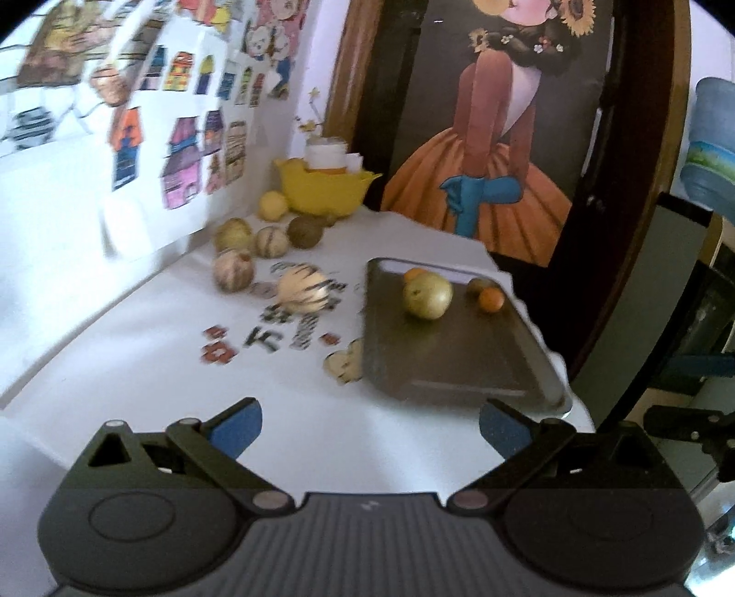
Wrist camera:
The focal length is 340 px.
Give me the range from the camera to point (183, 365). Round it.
24 centimetres
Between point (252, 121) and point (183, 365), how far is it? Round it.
44 centimetres
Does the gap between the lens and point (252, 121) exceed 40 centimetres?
yes
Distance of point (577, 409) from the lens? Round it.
29 centimetres
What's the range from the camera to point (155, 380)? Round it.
22 centimetres
